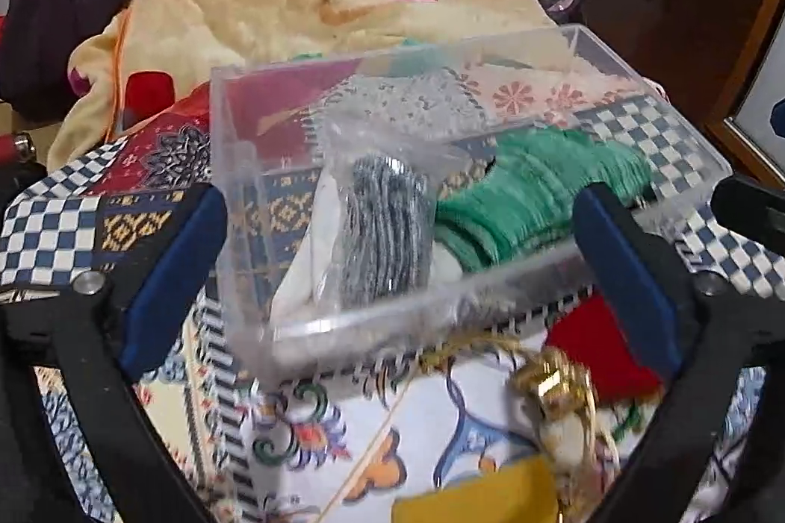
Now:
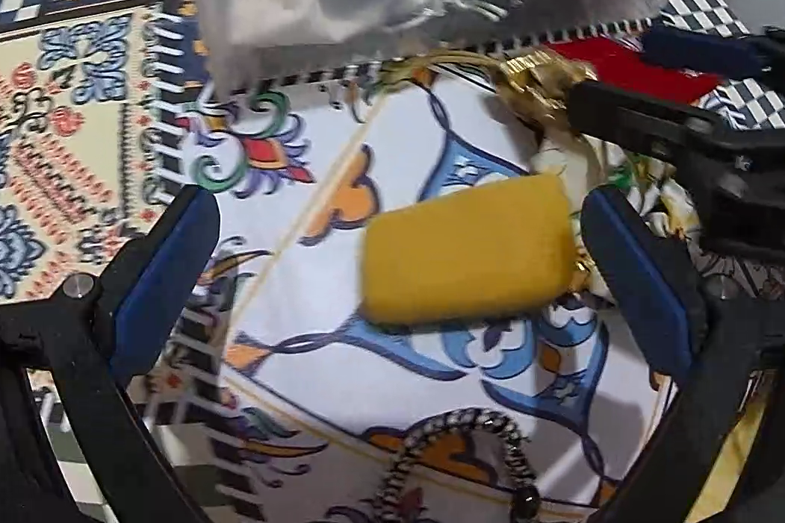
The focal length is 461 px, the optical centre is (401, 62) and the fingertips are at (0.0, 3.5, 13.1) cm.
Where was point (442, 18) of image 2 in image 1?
[457, 322]
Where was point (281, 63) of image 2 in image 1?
[319, 368]
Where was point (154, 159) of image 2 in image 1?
[219, 436]
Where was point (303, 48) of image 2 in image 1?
[336, 355]
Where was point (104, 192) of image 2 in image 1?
[181, 457]
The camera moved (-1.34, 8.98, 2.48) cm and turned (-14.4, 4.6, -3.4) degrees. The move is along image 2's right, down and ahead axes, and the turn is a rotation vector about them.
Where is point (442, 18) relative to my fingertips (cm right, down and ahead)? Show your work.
Same point in image 1: (457, 322)
Lens distortion: too large to triangulate
Depth by eye ~ 18.7 cm
Right of the camera = (x - centre x) * depth / focal length = (442 - 401) * 18.7 / 461 = 1.7 cm
Down from the camera = (y - centre y) * depth / focal length = (18 - 62) * 18.7 / 461 = -1.8 cm
Offset = (right, down, depth) - fingertips = (1.7, -1.8, 18.7) - (0.0, 3.5, 13.1) = (1.7, -5.3, 5.6) cm
Between the fingers? no
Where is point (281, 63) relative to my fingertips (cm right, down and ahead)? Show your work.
Same point in image 1: (319, 368)
Lens distortion: too large to triangulate
Depth by eye ~ 17.3 cm
Right of the camera = (x - centre x) * depth / focal length = (281 - 401) * 17.3 / 461 = -4.5 cm
Down from the camera = (y - centre y) * depth / focal length = (63 - 62) * 17.3 / 461 = 0.0 cm
Offset = (right, down, depth) - fingertips = (-4.5, 0.0, 17.3) - (0.0, 3.5, 13.1) = (-4.5, -3.5, 4.2) cm
Between the fingers? no
